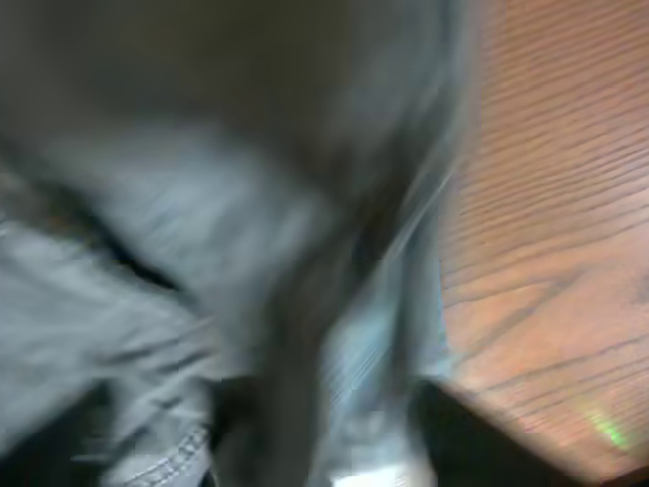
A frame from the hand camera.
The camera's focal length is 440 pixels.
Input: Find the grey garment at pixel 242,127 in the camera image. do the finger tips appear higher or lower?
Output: The finger tips are lower in the camera image.
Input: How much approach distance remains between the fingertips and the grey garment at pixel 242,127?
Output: Close to 98mm.
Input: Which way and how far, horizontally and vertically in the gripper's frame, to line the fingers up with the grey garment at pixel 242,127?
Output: Move the gripper 9mm left and 39mm up.
